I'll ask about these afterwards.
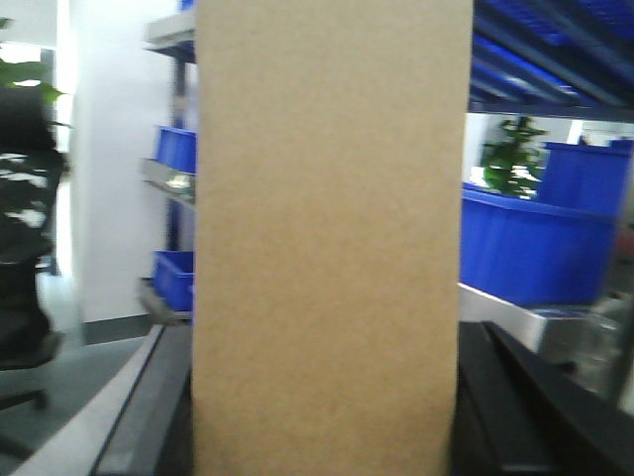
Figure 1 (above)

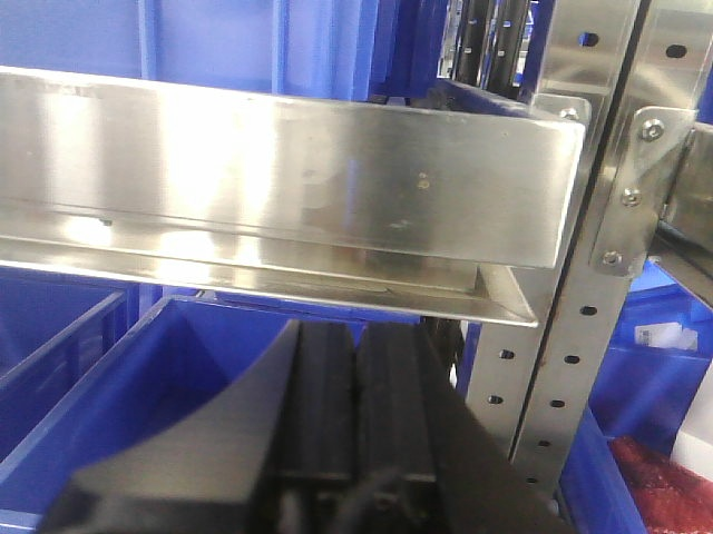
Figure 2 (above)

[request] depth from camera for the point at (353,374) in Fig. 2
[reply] Approx. 10.0cm
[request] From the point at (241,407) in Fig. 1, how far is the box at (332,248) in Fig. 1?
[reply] Approx. 3.2cm
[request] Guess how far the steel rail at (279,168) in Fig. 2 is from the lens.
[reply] Approx. 25.7cm
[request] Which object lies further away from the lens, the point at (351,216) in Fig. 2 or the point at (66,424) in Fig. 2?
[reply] The point at (66,424) in Fig. 2
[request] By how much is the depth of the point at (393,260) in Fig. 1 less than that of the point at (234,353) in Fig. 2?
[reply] 86.9cm
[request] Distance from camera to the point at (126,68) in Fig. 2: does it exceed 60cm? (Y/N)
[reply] N
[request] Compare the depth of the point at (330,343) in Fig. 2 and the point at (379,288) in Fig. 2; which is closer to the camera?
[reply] The point at (330,343) in Fig. 2
